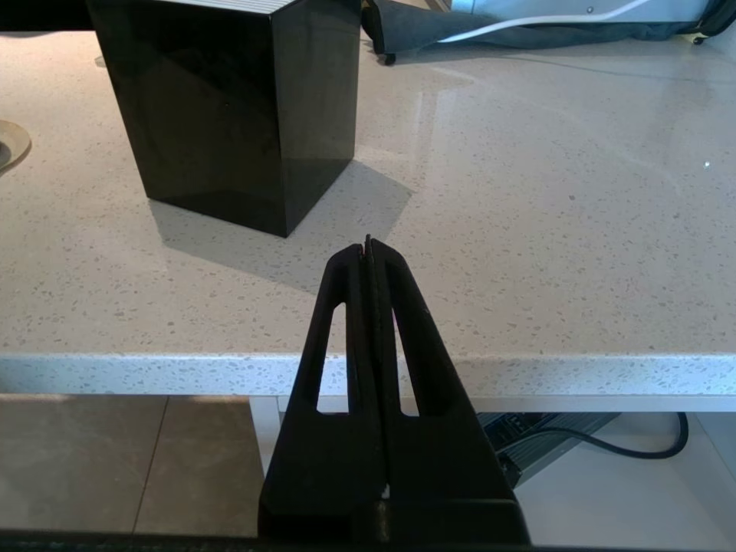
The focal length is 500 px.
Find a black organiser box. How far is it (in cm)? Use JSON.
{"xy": [232, 70], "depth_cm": 27.7}
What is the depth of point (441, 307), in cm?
30.4
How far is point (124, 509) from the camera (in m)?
1.085
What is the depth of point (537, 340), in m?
0.286
